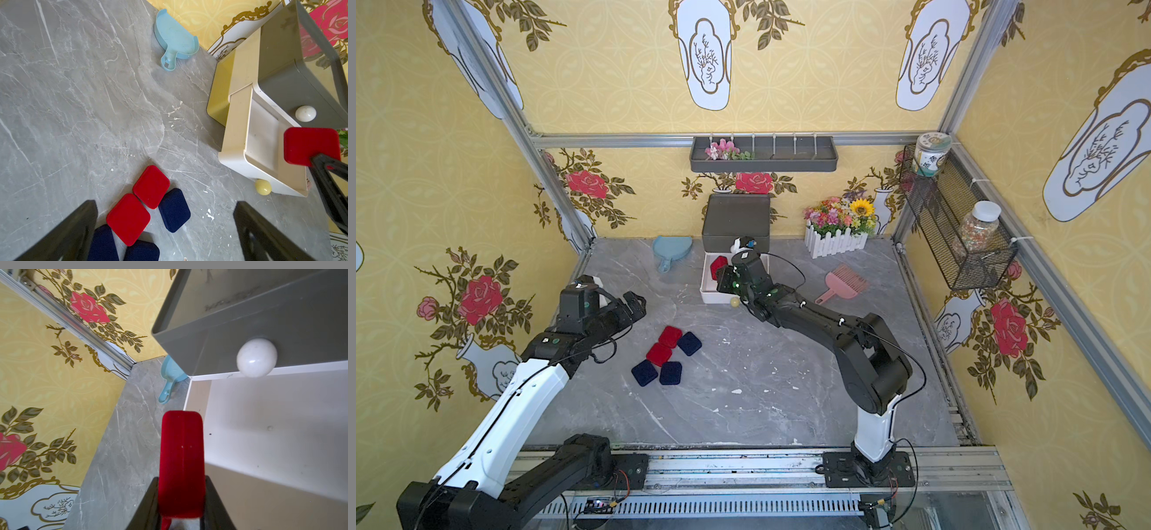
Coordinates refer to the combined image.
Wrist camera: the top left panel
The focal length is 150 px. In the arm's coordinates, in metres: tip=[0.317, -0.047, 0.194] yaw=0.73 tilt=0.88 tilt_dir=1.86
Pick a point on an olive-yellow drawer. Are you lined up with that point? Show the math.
Olive-yellow drawer: at (219, 94)
Spot straight below the gripper: (113, 188)
Offset right in the image ≈ 0.243 m
Offset up in the image ≈ 0.210 m
Image right, in the arm's axes = (cos(yaw), sin(yaw)) = (cos(0.73), sin(0.73)) = (0.745, 0.667)
Image up, in the arm's axes = (-sin(yaw), cos(yaw)) = (-0.667, 0.745)
Move = offset right × image right + offset up × image up = 0.243 × (0.745, 0.667) + 0.210 × (-0.667, 0.745) = (0.041, 0.319) m
Goal = tip + move = (0.317, -0.047) + (0.041, 0.319) = (0.358, 0.272) m
Distance to move = √(0.041² + 0.319²) = 0.322 m
Lined up (within 0.02 m)? 0.322 ≥ 0.02, so no
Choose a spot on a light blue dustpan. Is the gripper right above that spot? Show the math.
Light blue dustpan: at (176, 38)
Spot straight below the gripper: (113, 188)
Offset right in the image ≈ 0.138 m
Offset up in the image ≈ 0.373 m
Image right, in the arm's axes = (cos(yaw), sin(yaw)) = (cos(0.73), sin(0.73)) = (0.745, 0.667)
Image up, in the arm's axes = (-sin(yaw), cos(yaw)) = (-0.667, 0.745)
Move = offset right × image right + offset up × image up = 0.138 × (0.745, 0.667) + 0.373 × (-0.667, 0.745) = (-0.146, 0.370) m
Goal = tip + move = (0.317, -0.047) + (-0.146, 0.370) = (0.171, 0.323) m
Distance to move = √((-0.146)² + 0.370²) = 0.398 m
Lined up (within 0.02 m)? 0.398 ≥ 0.02, so no
